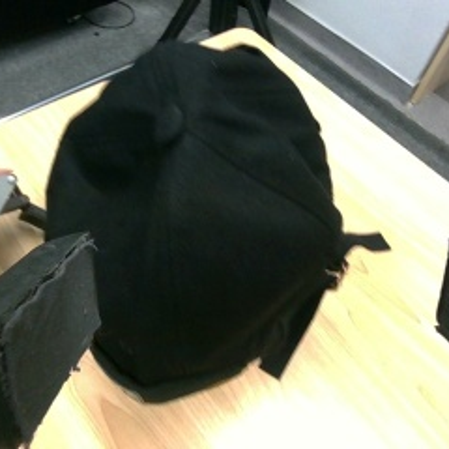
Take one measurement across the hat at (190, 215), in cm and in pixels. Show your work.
True size: about 17.0 cm
Edges: (151, 51), (230, 375)
Size in pixels = sqrt((230 - 151)^2 + (375 - 51)^2) = 333 px
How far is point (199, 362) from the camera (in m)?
0.195
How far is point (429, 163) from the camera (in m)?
1.371
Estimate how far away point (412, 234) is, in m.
0.467
